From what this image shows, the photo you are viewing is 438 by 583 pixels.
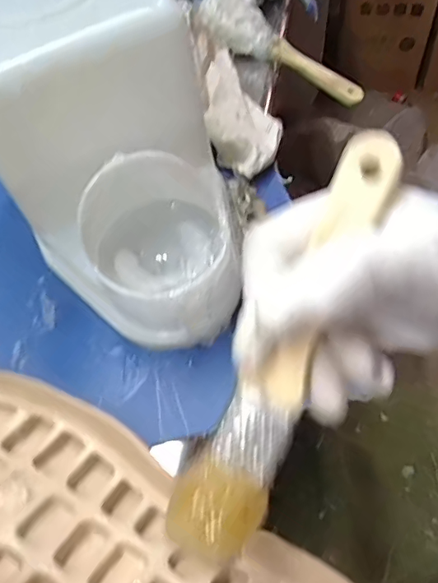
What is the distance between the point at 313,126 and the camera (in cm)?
95.6

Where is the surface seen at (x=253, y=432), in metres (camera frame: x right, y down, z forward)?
(0.013, 0.052, 0.188)

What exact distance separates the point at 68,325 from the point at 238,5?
375 mm

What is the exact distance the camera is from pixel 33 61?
0.267 m

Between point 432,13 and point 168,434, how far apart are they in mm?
1571

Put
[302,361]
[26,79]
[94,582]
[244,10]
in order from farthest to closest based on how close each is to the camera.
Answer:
[244,10] → [26,79] → [94,582] → [302,361]

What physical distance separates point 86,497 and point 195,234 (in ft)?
0.559

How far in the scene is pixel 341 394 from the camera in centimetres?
19.5

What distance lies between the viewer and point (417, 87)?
1540 mm

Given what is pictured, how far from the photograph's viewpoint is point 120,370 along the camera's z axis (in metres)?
0.346

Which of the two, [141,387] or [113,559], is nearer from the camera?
[113,559]

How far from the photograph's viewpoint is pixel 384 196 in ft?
0.614

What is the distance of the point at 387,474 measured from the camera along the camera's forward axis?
427 millimetres

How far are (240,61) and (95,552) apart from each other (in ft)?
1.547

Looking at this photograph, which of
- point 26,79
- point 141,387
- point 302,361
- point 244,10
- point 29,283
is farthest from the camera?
point 244,10

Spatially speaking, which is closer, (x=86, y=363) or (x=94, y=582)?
(x=94, y=582)

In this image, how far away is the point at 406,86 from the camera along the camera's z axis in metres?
1.538

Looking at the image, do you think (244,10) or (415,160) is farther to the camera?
(415,160)

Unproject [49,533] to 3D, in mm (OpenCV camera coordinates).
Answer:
(-83, 119, 257)

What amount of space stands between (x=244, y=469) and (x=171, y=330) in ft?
0.516

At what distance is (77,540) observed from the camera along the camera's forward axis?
0.844 feet

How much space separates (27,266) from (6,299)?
1.23 inches

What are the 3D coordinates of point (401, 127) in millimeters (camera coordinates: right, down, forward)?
(459, -414, 1269)
